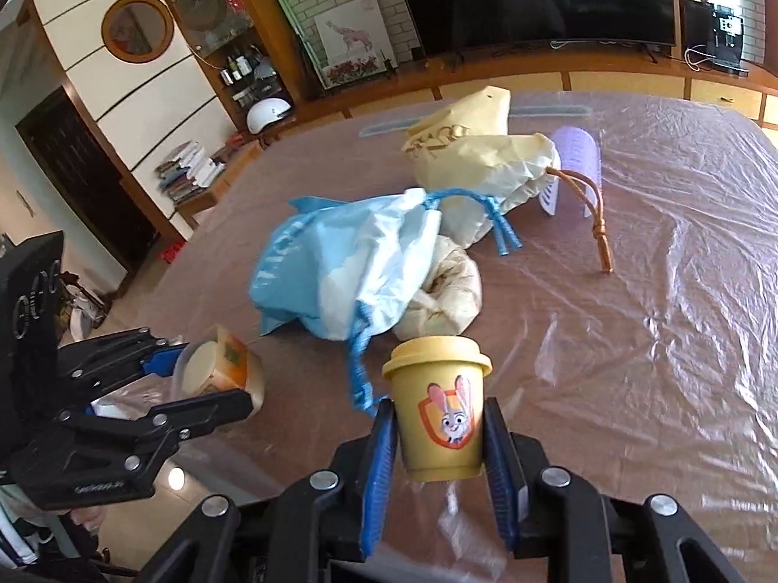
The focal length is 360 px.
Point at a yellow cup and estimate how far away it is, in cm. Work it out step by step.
Location: (435, 374)
Edge pixels: (435, 336), (442, 480)
Apparent size = √((442 - 435)² + (480 - 336)²) = 144 px
True size ≈ 4.4 cm
Depth = focal length × true size / apparent size = 360 × 4.4 / 144 = 11.0 cm
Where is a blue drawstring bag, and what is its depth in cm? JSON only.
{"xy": [341, 268], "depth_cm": 15.6}
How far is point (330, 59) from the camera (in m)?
1.575
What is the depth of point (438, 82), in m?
1.323
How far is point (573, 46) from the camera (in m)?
1.271
